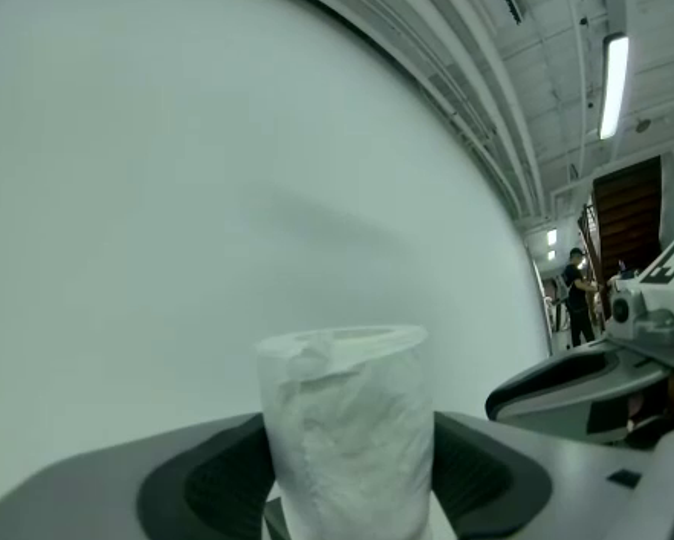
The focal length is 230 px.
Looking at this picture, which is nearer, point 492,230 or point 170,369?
point 170,369

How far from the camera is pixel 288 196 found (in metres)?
0.29

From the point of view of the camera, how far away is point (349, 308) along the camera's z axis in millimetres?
292

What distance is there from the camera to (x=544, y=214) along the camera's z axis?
9.275ft

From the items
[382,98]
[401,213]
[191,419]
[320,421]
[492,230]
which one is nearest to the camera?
[320,421]

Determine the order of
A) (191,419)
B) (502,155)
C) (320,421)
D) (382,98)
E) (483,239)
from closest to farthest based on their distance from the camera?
(320,421) < (191,419) < (382,98) < (483,239) < (502,155)

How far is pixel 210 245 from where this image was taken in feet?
0.67

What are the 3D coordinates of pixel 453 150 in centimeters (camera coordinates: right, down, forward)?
(65.7, -71.0, 119.9)

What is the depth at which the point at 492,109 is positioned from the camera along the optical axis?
1181mm

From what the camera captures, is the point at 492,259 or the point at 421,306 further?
the point at 492,259

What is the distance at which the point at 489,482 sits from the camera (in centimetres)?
3.8

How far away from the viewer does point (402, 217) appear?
48.1cm

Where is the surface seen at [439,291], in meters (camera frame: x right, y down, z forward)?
(0.231, 0.045, 0.490)

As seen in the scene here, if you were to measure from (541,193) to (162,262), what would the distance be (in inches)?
134.96

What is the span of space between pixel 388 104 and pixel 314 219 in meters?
0.70

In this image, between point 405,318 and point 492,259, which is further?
point 492,259

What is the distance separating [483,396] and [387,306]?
1.597 feet

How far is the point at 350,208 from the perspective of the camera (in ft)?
1.21

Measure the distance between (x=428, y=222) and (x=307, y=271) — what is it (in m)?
0.43

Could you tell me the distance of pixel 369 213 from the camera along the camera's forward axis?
0.40 m

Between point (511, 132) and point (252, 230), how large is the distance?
2.18 meters

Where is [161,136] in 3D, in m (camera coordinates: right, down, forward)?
(-0.185, -0.146, 0.201)

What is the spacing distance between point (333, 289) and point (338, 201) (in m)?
0.15
